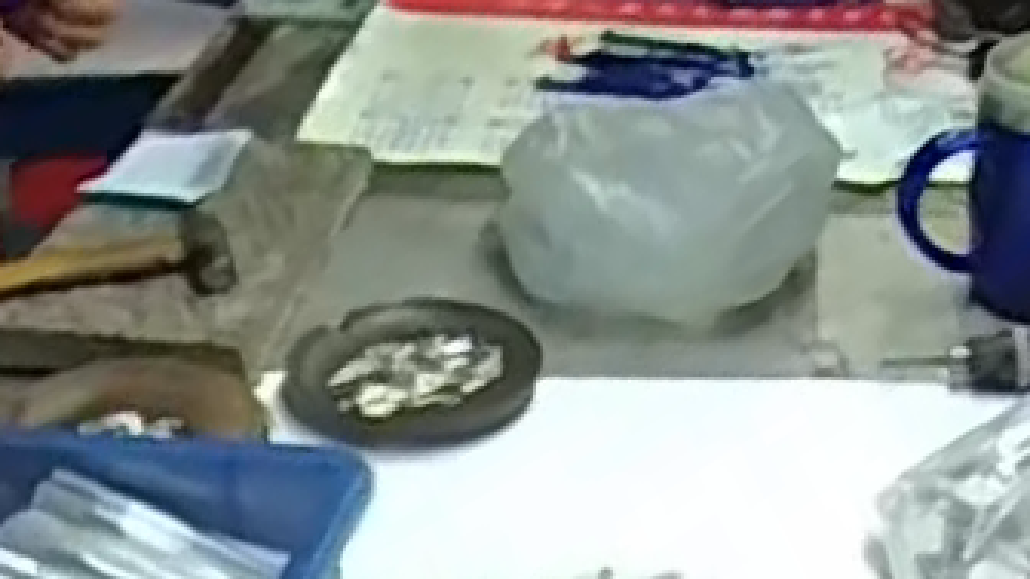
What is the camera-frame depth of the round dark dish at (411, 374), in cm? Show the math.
Edges: (283, 373), (540, 373)
Real size across the view ≈ 12.3 cm
Size in the image = 540 − 283 = 257 px
Focal length ≈ 1840 px
Depth = focal length × real size ÷ size in the image = 1840 × 12.3 ÷ 257 = 88.1 cm
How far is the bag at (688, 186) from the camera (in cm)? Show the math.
Edges: (502, 199), (831, 199)
Real size across the view ≈ 18.0 cm
Size in the image = 831 − 502 = 329 px
Depth = focal length × real size ÷ size in the image = 1840 × 18.0 ÷ 329 = 100.7 cm
